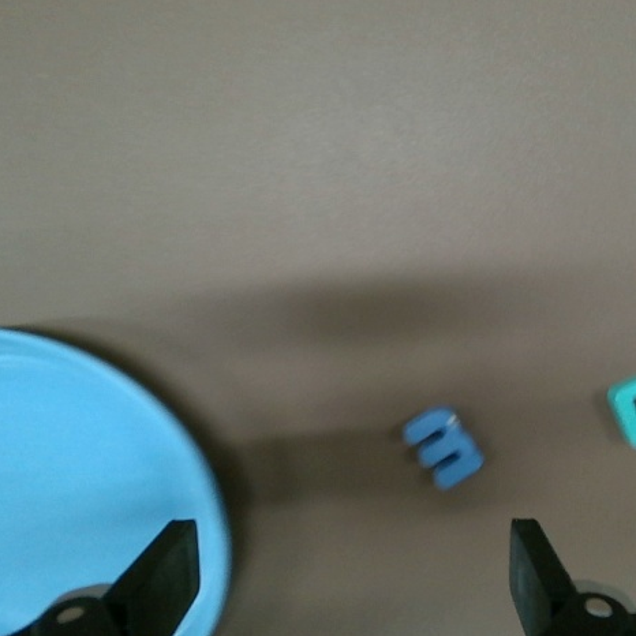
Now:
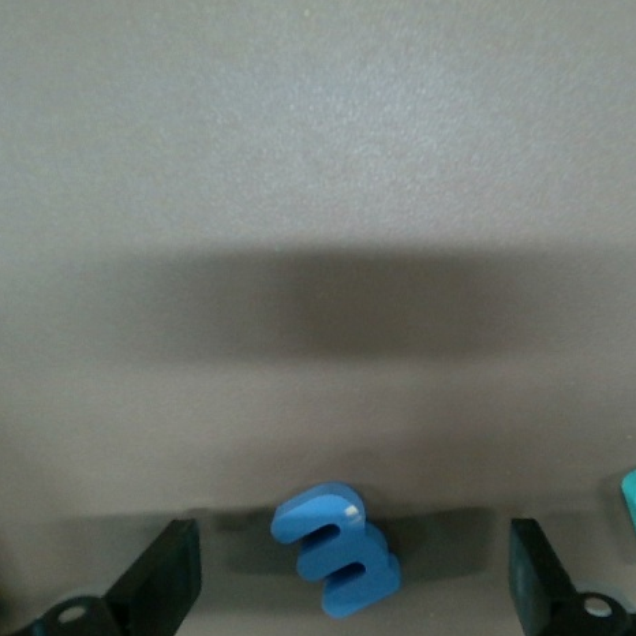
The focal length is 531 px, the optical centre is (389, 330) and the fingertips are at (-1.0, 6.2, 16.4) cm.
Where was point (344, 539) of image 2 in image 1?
[447, 438]
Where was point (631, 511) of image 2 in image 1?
[612, 408]
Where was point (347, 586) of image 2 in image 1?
[449, 468]
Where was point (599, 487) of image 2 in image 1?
[593, 396]
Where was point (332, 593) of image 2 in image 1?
[439, 474]
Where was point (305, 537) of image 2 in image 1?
[424, 439]
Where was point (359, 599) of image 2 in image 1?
[457, 476]
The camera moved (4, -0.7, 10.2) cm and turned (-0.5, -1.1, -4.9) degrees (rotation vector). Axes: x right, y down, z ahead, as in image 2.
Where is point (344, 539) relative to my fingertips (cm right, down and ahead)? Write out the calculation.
In image 1: (447, 438)
Lens distortion: small
Without the rotation = (447, 438) rotated by (0.5, 1.1, 4.9) degrees = (448, 438)
Parallax in x = 448 - 344 = 104 px
Pixels from centre = 448 - 389 = 59 px
Depth = (focal length × move right - pixels from centre × move ahead) / parallax = (531 × 4 - 59 × 10.2) / 104 = (2124 - 601.8) / 104 = 1522.2 / 104 = 14.6 cm
Right of the camera = (x - centre x) × depth / focal length = (344 - 389) × 14.6 / 531 = -1.2 cm
Down from the camera = (y - centre y) × depth / focal length = (539 - 330) × 14.6 / 531 = 5.7 cm
Offset = (right, down, depth) - fingertips = (-1.2, 5.7, 14.6) - (-1.0, 6.2, 16.4) = (-0.2, -0.5, -1.8) cm
Between the fingers? yes
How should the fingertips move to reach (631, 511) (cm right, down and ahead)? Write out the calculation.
In image 1: (612, 408)
Lens distortion: small
Without the rotation = (612, 408) rotated by (0.5, 1.1, 4.9) degrees = (616, 423)
Parallax in y = 423 - 511 = -88 px
Pixels from centre = 423 - 330 = 93 px
Depth = (focal length × move down - pixels from centre × move ahead) / parallax = (531 × (-0.7) - 93 × 10.2) / (-88) = (-371.7 - 948.6) / (-88) = -1320.3 / (-88) = 15.0 cm
Right of the camera = (x - centre x) × depth / focal length = (631 - 389) × 15.0 / 531 = 6.8 cm
Down from the camera = (y - centre y) × depth / focal length = (511 - 330) × 15.0 / 531 = 5.1 cm
Offset = (right, down, depth) - fingertips = (6.8, 5.1, 15.0) - (-1.0, 6.2, 16.4) = (7.8, -1.1, -1.4) cm
Between the fingers? no
